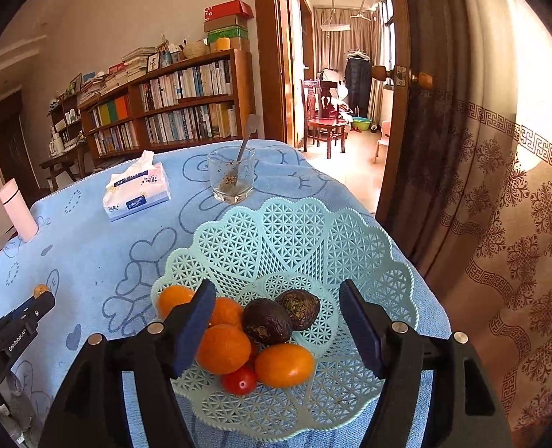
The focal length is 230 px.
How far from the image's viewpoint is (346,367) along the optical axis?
14.0 cm

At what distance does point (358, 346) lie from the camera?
79 millimetres

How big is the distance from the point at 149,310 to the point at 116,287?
69mm

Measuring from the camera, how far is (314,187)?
35.6 centimetres

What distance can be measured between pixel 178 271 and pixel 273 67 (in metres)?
1.31

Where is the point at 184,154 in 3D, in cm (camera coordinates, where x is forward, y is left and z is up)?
(47.2, 21.1, 16.2)

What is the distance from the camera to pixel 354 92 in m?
3.68

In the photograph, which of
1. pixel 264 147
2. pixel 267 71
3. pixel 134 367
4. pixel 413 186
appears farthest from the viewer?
pixel 267 71

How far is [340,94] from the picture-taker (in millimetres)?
2504

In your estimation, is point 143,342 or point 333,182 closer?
point 143,342

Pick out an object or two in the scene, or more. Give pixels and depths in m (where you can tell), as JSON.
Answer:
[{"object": "basket", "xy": [296, 228], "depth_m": 0.239}, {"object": "patterned curtain", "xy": [497, 225]}, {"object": "cherry tomato", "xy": [239, 381], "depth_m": 0.126}]

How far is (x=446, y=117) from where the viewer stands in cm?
61.4

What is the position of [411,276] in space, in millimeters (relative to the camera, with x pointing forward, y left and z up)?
(143, -102, -39)

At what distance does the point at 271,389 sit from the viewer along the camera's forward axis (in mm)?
139

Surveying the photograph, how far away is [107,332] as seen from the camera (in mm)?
175

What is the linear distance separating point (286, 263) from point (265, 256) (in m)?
0.02

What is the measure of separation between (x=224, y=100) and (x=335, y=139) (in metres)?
2.10
